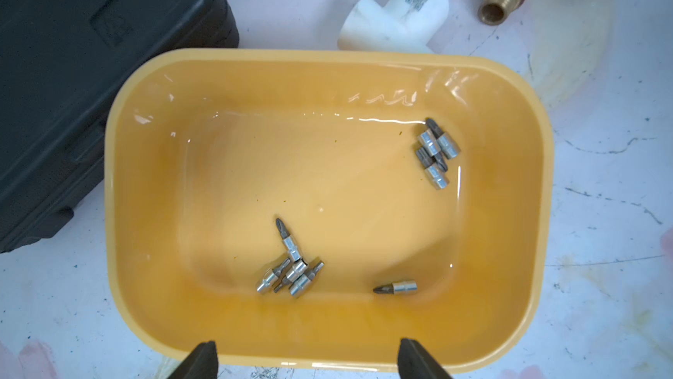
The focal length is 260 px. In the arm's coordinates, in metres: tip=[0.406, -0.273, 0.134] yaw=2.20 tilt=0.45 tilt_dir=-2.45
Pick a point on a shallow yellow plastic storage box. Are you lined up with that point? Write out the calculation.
Shallow yellow plastic storage box: at (246, 136)
Going straight down, the gripper lands at: (312, 275)
Gap right in the image ≈ -0.050 m
Gap up in the image ≈ 0.102 m
Image right, in the arm's axes = (cos(yaw), sin(yaw)) = (cos(2.20), sin(2.20)) = (-0.589, 0.808)
Image up, in the arm's axes = (-sin(yaw), cos(yaw)) = (-0.808, -0.589)
Move = gap right × image right + gap up × image up = -0.050 × (-0.589, 0.808) + 0.102 × (-0.808, -0.589) = (-0.053, -0.100) m
New position = tip + move = (0.406, -0.273) + (-0.053, -0.100) = (0.353, -0.373) m
Length of the move = √((-0.053)² + (-0.100)²) = 0.113 m
Lined up (within 0.02 m)? 0.113 ≥ 0.02, so no
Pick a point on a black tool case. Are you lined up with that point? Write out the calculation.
Black tool case: at (43, 46)
Going straight down, the gripper lands at: (312, 275)
Gap right in the image ≈ -0.146 m
Gap up in the image ≈ 0.133 m
Image right, in the arm's axes = (cos(yaw), sin(yaw)) = (cos(2.20), sin(2.20)) = (-0.589, 0.808)
Image up, in the arm's axes = (-sin(yaw), cos(yaw)) = (-0.808, -0.589)
Move = gap right × image right + gap up × image up = -0.146 × (-0.589, 0.808) + 0.133 × (-0.808, -0.589) = (-0.021, -0.196) m
New position = tip + move = (0.406, -0.273) + (-0.021, -0.196) = (0.385, -0.469) m
Length of the move = √((-0.021)² + (-0.196)²) = 0.197 m
Lined up (within 0.02 m)? 0.197 ≥ 0.02, so no
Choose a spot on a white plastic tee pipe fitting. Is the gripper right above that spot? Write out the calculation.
White plastic tee pipe fitting: at (398, 27)
Going straight down, the gripper lands at: (312, 275)
Gap right in the image ≈ 0.056 m
Gap up in the image ≈ 0.156 m
Image right, in the arm's axes = (cos(yaw), sin(yaw)) = (cos(2.20), sin(2.20)) = (-0.589, 0.808)
Image up, in the arm's axes = (-sin(yaw), cos(yaw)) = (-0.808, -0.589)
Move = gap right × image right + gap up × image up = 0.056 × (-0.589, 0.808) + 0.156 × (-0.808, -0.589) = (-0.159, -0.047) m
New position = tip + move = (0.406, -0.273) + (-0.159, -0.047) = (0.247, -0.320) m
Length of the move = √((-0.159)² + (-0.047)²) = 0.166 m
Lined up (within 0.02 m)? 0.166 ≥ 0.02, so no
